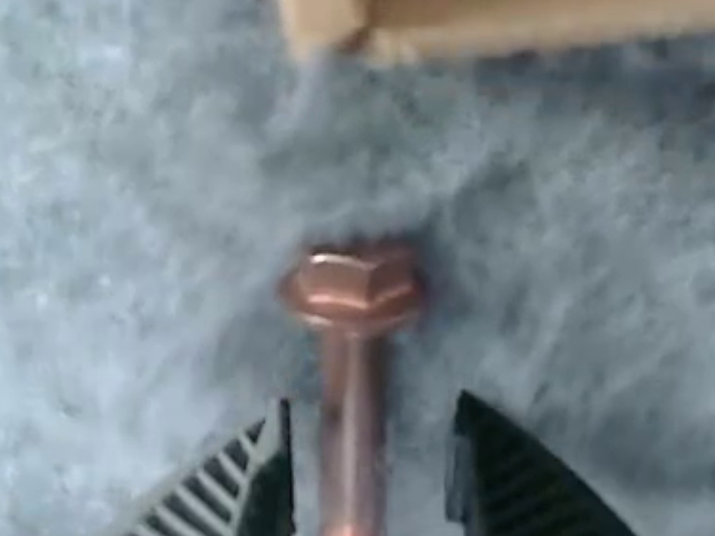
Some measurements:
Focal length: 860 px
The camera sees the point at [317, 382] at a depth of 5 in.
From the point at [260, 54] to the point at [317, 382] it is 2 in.
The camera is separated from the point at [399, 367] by 5 in.
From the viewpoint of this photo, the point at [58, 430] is 5 in away.
